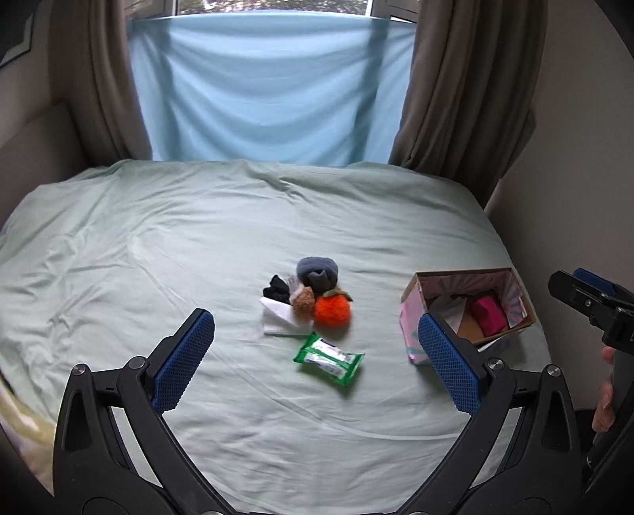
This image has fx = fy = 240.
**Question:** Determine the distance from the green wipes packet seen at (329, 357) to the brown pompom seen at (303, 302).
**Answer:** Best guess: 114 mm.

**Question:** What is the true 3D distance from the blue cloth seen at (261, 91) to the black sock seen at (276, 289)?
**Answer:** They're about 828 mm apart.

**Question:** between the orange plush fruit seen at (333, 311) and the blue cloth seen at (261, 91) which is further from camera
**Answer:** The blue cloth lies farther out.

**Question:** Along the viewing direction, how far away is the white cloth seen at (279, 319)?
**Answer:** Looks like 471 mm.

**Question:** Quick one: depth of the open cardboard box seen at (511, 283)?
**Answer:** It's about 477 mm away.

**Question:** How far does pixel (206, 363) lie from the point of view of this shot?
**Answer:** It's 389 mm away.

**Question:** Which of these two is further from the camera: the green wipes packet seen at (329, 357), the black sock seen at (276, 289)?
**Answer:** The more distant is the black sock.

